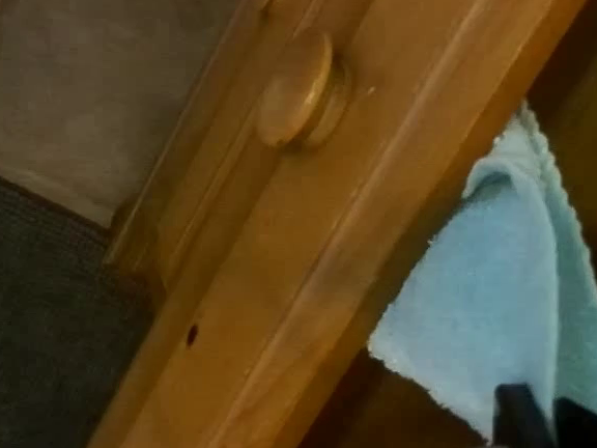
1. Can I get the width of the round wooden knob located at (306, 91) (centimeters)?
2.9
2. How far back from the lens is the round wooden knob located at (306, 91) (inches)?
10.2
